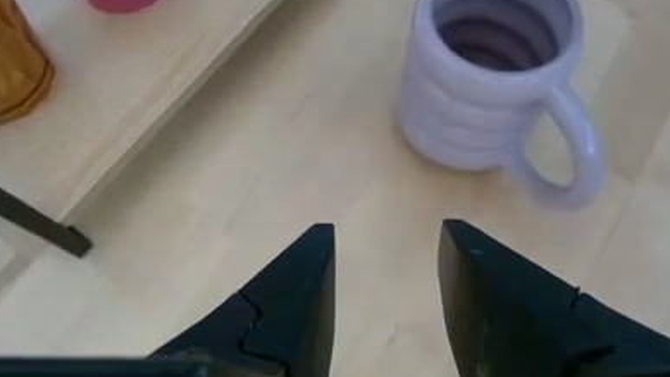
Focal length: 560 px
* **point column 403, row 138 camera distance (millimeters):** 369
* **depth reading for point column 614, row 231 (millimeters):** 347
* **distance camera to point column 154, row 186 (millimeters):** 356
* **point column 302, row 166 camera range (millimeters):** 361
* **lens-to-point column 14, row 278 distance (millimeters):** 334
